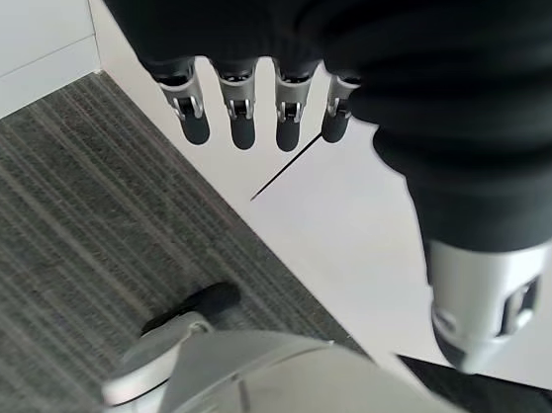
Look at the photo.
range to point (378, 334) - 591 millimeters
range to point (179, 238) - 633 millimeters
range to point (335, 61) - 62 millimeters
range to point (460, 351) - 74 millimeters
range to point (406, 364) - 587 millimeters
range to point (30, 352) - 510 millimeters
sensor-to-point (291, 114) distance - 161 millimeters
